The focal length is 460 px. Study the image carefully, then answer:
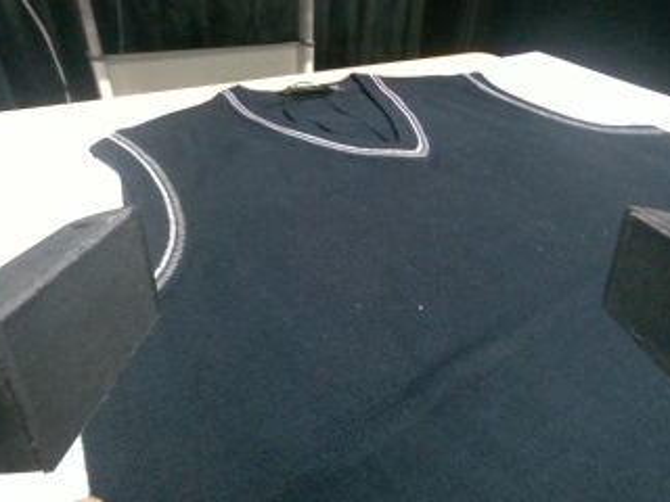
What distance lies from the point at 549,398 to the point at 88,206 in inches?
10.28

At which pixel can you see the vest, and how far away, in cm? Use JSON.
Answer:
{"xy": [352, 210], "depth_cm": 27.3}

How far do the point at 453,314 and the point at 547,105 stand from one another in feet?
1.220

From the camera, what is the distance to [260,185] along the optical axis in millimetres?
297

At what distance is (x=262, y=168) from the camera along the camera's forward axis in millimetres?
317

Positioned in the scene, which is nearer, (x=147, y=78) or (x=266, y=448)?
(x=266, y=448)

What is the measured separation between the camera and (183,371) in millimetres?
176

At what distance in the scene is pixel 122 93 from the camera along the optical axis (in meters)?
1.568

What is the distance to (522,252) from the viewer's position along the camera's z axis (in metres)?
0.252

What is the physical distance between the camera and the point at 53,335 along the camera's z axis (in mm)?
64

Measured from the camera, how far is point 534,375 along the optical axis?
7.32 inches

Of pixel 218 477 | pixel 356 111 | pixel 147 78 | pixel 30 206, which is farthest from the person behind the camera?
pixel 147 78

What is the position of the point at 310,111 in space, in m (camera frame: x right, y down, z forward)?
(-0.021, -0.125, 0.409)

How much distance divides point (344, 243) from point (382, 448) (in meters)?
0.115

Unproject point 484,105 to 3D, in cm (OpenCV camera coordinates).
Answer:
(15.3, -14.9, 45.6)

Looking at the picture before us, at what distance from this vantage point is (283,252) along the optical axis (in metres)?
0.236

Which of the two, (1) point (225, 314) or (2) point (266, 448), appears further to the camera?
(1) point (225, 314)

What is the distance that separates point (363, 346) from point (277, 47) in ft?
5.957
